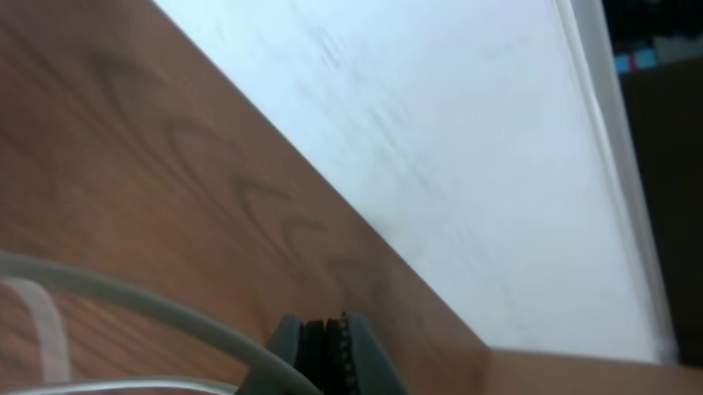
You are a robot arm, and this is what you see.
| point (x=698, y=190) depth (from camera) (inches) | 38.1 |
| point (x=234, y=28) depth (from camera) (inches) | 17.9 |
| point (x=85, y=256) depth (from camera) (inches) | 14.4 |
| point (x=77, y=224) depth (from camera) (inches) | 14.3 |
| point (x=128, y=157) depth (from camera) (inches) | 16.0 |
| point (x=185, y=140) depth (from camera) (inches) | 18.1 |
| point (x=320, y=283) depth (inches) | 24.6 |
